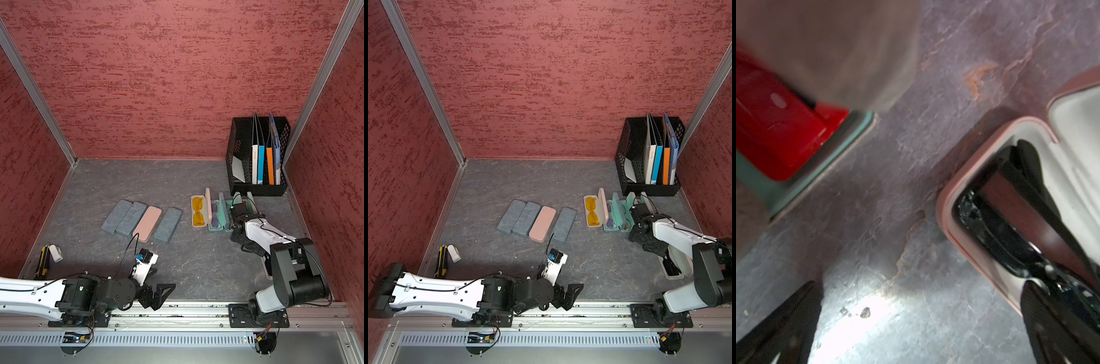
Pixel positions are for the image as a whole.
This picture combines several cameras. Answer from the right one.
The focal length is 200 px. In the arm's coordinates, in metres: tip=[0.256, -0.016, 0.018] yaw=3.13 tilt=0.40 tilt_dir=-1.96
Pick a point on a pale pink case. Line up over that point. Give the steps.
Pale pink case: pixel (943, 208)
Going straight down, the gripper lands at: (915, 278)
Offset right in the image ≈ 0.011 m
Offset up in the image ≈ 0.038 m
Image right, in the arm's axes = (cos(yaw), sin(yaw)) = (cos(3.13), sin(3.13)) = (-1.000, 0.012)
Image up, in the arm's axes = (-sin(yaw), cos(yaw)) = (-0.012, -1.000)
Move = offset right · image right + offset up · image up = 0.011 · (-1.000, 0.012) + 0.038 · (-0.012, -1.000) = (-0.011, -0.038) m
New position = tip + move = (0.256, -0.016) + (-0.011, -0.038) = (0.245, -0.054) m
Length of the move = √((-0.011)² + (-0.038)²) = 0.040 m
Lined up to begin with (within 0.02 m)? 0.040 ≥ 0.02, so no
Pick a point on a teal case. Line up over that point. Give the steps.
Teal case: pixel (763, 183)
Going straight down, the gripper lands at: (915, 278)
Offset right in the image ≈ -0.066 m
Offset up in the image ≈ 0.049 m
Image right, in the arm's axes = (cos(yaw), sin(yaw)) = (cos(3.13), sin(3.13)) = (-1.000, 0.012)
Image up, in the arm's axes = (-sin(yaw), cos(yaw)) = (-0.012, -1.000)
Move = offset right · image right + offset up · image up = -0.066 · (-1.000, 0.012) + 0.049 · (-0.012, -1.000) = (0.065, -0.050) m
New position = tip + move = (0.256, -0.016) + (0.065, -0.050) = (0.321, -0.066) m
Length of the move = √(0.065² + (-0.050)²) = 0.082 m
Lined up to begin with (within 0.02 m)? 0.082 ≥ 0.02, so no
